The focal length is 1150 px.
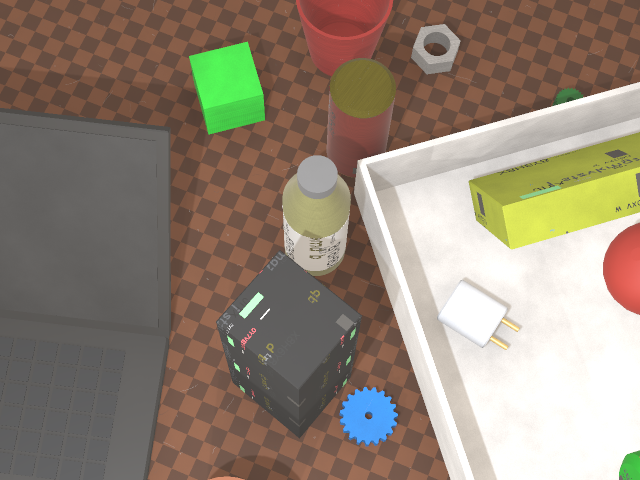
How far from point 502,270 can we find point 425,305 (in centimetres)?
7.5

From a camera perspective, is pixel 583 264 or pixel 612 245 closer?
pixel 612 245

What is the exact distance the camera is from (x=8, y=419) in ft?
3.106

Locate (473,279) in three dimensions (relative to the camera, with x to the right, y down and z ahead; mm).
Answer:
(133, 34, 1002)

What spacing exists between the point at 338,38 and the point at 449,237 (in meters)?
0.199

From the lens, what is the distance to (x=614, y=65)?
3.527 ft

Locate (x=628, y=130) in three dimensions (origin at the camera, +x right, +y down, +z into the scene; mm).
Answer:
(281, -100, 1050)

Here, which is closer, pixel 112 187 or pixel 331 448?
pixel 112 187

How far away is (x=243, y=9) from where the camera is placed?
1.089 m

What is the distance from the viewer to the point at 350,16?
1071mm

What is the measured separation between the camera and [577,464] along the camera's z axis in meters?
0.951

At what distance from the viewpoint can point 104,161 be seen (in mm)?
870

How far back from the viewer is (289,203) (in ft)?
2.915

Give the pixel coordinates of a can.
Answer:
(359, 112)

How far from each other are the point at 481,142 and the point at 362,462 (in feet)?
0.950

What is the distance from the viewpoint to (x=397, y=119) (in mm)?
1054

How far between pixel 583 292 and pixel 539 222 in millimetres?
103

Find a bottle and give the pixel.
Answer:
(316,216)
